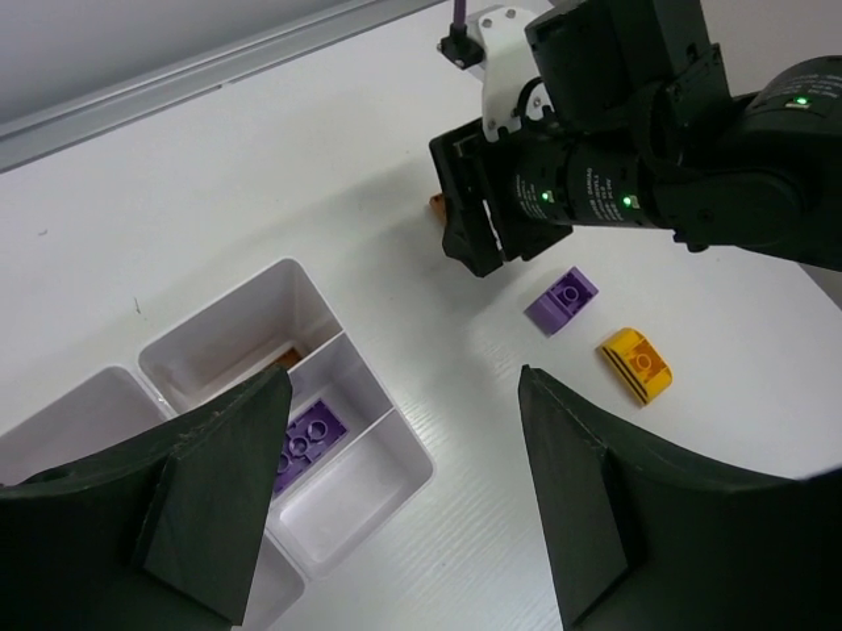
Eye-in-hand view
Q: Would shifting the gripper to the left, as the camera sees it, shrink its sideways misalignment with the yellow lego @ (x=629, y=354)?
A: No
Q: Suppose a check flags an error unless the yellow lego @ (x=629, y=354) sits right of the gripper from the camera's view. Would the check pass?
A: Yes
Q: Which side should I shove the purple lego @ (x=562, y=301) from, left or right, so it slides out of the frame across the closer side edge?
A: Left
